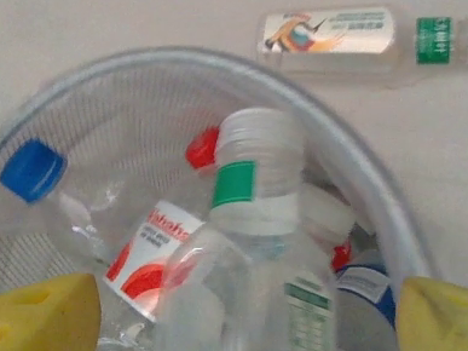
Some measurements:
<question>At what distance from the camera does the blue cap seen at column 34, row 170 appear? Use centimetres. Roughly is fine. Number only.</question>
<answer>25</answer>
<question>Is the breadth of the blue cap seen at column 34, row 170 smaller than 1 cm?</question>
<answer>no</answer>
